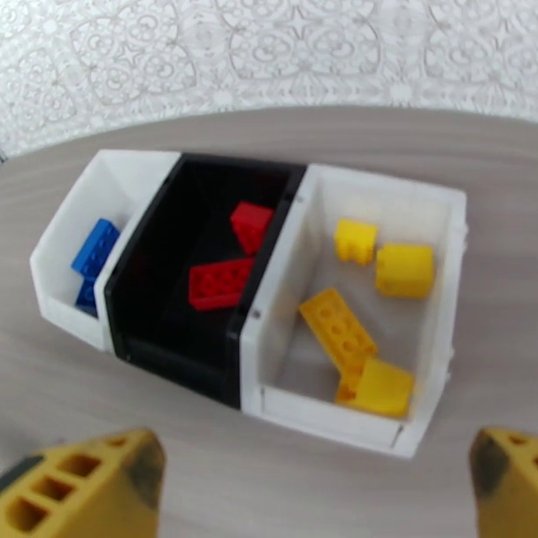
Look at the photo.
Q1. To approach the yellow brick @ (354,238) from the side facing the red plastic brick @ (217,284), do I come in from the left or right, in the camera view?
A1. left

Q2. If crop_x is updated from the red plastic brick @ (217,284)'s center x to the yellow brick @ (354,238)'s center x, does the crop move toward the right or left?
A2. right

